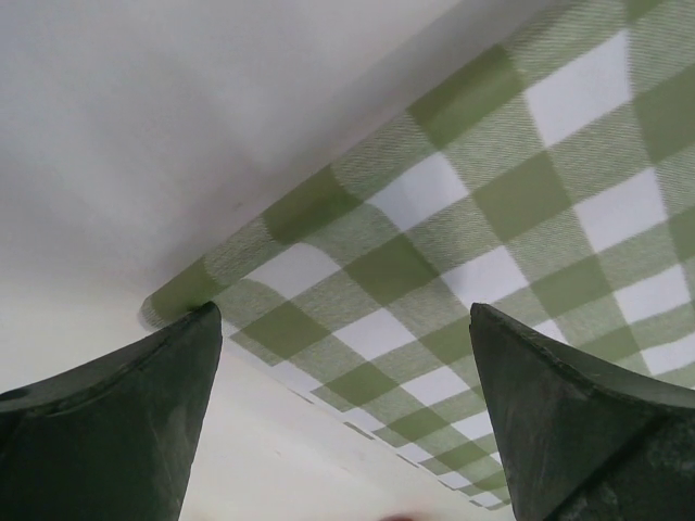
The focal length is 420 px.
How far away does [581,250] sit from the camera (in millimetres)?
147

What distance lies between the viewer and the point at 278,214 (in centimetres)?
13.0

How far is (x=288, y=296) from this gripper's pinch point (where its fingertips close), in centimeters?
2.1

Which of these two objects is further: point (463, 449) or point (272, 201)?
point (463, 449)

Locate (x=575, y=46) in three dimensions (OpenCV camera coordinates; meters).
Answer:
(0.055, -0.053, 0.102)

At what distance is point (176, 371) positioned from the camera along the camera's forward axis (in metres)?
0.110

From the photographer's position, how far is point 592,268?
0.153 m

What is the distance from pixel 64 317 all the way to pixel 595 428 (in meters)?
0.168

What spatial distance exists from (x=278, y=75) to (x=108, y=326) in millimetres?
115

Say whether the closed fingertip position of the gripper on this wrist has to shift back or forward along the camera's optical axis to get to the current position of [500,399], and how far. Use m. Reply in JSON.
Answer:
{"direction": "back", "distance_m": 0.029}

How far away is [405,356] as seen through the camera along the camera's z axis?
181 millimetres

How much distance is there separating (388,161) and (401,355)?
0.092m

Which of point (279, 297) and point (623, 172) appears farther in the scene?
point (279, 297)

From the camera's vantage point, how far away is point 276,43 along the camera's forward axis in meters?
0.099

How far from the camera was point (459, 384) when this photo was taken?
199 millimetres

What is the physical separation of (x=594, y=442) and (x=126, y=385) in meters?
0.090

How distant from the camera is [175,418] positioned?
0.358ft

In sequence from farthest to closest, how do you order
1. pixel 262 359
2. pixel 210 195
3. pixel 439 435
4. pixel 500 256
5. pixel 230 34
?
pixel 439 435, pixel 262 359, pixel 500 256, pixel 210 195, pixel 230 34

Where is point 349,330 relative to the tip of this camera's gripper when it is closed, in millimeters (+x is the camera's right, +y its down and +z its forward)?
(2, 9, 18)

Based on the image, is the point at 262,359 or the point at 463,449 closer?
the point at 262,359

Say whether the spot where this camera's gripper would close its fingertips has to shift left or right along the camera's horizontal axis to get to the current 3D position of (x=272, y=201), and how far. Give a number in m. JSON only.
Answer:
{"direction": "left", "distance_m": 0.021}

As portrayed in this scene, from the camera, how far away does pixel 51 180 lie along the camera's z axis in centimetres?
11.9

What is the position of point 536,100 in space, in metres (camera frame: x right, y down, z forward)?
(0.049, -0.042, 0.110)

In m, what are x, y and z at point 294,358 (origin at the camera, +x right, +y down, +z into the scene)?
(-0.023, 0.041, 0.177)

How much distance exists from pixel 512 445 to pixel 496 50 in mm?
101

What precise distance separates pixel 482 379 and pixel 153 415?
0.097 m

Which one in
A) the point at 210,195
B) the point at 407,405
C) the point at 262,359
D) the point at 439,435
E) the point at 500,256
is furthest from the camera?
the point at 439,435
